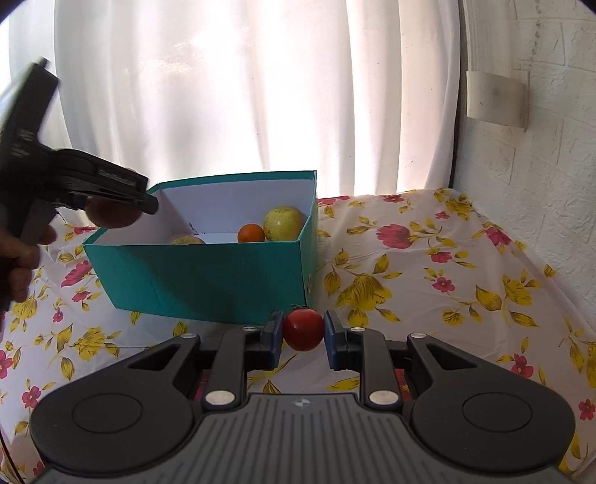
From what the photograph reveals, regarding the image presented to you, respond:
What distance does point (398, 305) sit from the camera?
31.0 centimetres

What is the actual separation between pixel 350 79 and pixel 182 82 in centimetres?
30.8

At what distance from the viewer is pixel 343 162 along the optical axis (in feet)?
1.735

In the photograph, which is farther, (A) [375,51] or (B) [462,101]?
(B) [462,101]

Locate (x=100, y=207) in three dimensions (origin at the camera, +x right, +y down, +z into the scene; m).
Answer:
(-0.173, -0.036, 0.190)

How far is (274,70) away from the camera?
41.4 cm

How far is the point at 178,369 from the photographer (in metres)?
0.065

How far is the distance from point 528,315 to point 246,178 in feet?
1.488

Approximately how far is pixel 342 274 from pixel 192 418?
32.8 centimetres

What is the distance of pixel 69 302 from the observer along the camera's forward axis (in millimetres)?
340

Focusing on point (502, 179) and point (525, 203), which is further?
point (502, 179)

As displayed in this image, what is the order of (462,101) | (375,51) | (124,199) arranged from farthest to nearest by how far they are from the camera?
(462,101) > (375,51) > (124,199)

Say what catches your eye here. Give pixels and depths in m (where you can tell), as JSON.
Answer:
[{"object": "apple", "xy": [111, 214]}, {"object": "white textured wall", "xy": [539, 130]}, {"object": "floral cloth", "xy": [428, 282], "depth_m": 0.338}, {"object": "white curtain", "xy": [242, 93], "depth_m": 0.438}, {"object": "small red tomato", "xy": [303, 329], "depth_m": 0.118}]

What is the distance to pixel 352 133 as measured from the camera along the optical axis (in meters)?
0.490

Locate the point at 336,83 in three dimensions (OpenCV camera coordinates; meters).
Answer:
(0.062, -0.298, 0.428)

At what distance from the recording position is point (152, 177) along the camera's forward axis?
50.8 cm

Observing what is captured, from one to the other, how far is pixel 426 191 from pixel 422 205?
60 millimetres

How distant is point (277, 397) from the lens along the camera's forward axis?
0.057 meters
